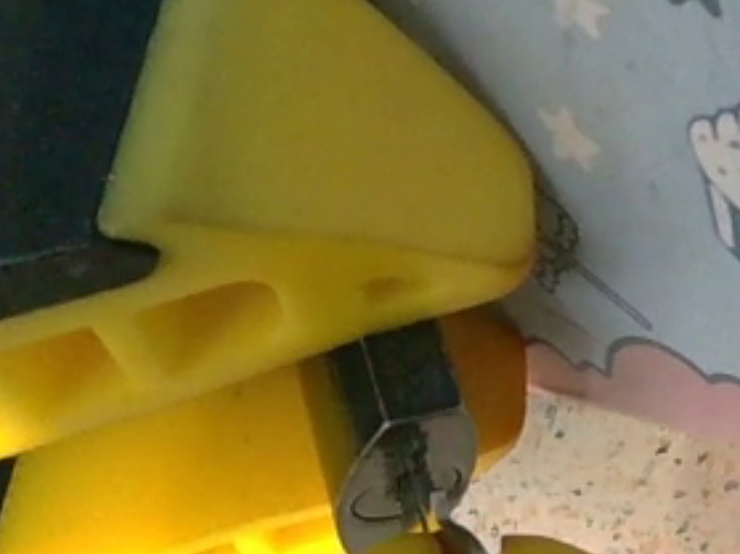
<question>what is distance between the surface at x=375, y=332 and the surface at x=136, y=261
A: 0.024 meters B: 0.038 meters</question>
<answer>A</answer>
<question>Work out how far the surface at x=375, y=332 is from the camera's viewpoint.
A: 0.088 meters B: 0.056 meters</question>
<answer>A</answer>
<question>For this image, determine the depth of the surface at x=78, y=322.
A: 0.037 meters B: 0.009 meters C: 0.019 meters D: 0.073 meters</question>
<answer>D</answer>
<question>Find the depth of the surface at x=521, y=141.
A: 0.049 meters B: 0.159 meters C: 0.286 meters D: 0.088 meters</question>
<answer>D</answer>
<question>What distance is the surface at x=526, y=550 from the camera at?
A: 0.031 meters B: 0.052 meters C: 0.088 meters D: 0.147 meters</question>
<answer>C</answer>
<question>Along the viewing direction, how far away is the surface at x=454, y=25?
A: 0.146 meters B: 0.252 meters C: 0.049 meters D: 0.084 meters</question>
<answer>D</answer>
<question>How far away does the surface at x=136, y=261 sit from the point where this was shot?
A: 0.071 meters B: 0.162 meters C: 0.107 meters</question>
<answer>A</answer>
